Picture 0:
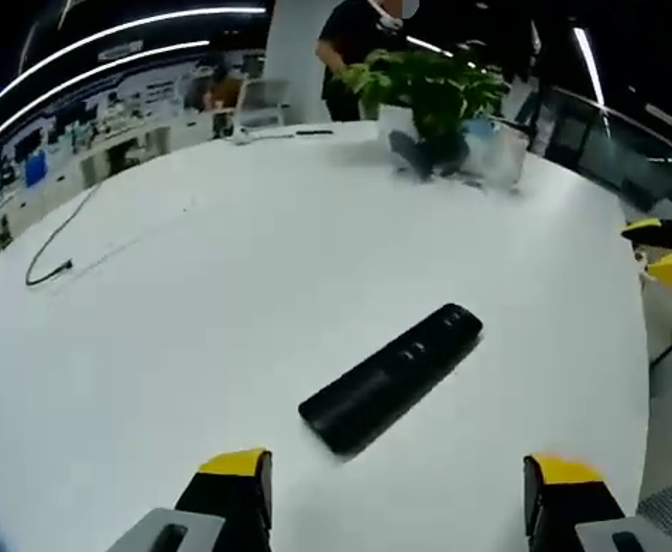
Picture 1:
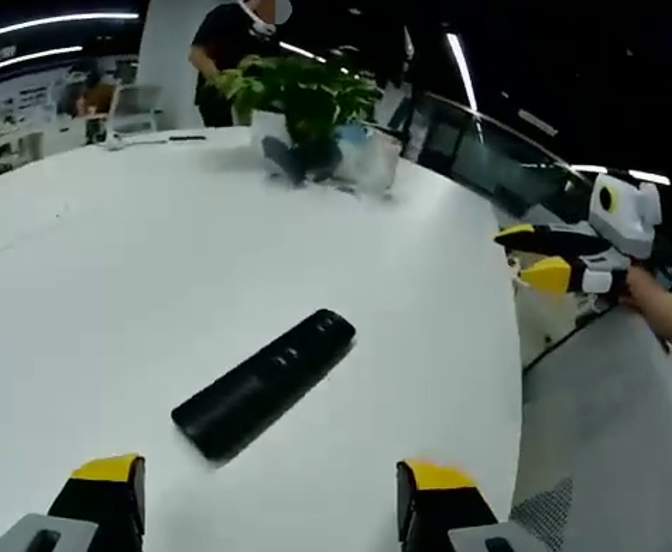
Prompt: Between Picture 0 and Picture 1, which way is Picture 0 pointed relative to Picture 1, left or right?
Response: left

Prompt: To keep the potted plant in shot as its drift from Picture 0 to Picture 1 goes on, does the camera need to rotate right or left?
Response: left

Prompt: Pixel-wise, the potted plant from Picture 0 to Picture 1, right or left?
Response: left

